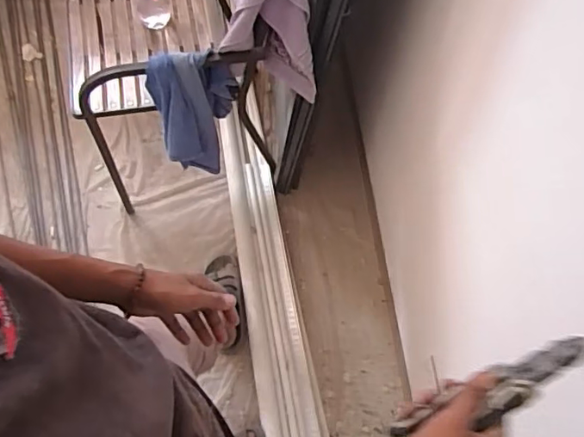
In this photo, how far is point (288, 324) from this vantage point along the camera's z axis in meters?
1.554

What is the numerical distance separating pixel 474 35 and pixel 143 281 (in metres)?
0.819

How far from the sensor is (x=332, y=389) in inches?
58.56

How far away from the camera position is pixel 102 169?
5.568 ft

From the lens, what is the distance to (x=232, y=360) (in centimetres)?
152.4

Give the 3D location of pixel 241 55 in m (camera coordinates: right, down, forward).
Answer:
(-0.106, -0.344, 1.141)

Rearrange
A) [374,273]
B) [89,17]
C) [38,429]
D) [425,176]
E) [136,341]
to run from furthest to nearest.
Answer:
[374,273] → [89,17] → [425,176] → [136,341] → [38,429]

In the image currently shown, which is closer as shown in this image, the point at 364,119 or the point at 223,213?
the point at 364,119

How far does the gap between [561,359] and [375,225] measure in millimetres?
1140

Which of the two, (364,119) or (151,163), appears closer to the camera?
(364,119)

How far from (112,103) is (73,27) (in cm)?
29.8

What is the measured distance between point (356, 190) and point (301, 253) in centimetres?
26.0

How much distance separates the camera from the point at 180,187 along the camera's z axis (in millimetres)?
1699

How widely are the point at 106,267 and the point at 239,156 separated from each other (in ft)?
3.784

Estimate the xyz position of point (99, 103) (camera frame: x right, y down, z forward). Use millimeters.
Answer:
(-455, -273, 1287)

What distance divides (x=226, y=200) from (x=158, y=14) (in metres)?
0.572

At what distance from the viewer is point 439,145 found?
1.203 m

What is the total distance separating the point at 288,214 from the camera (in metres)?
1.712

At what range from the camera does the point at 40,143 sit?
176.6 centimetres

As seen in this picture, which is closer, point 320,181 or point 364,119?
point 364,119

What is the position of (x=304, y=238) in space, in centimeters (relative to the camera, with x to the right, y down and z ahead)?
(3.9, 6.2, 170.0)

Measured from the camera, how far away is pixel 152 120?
177.9 centimetres

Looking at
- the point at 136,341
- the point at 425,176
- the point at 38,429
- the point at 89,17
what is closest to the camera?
the point at 38,429
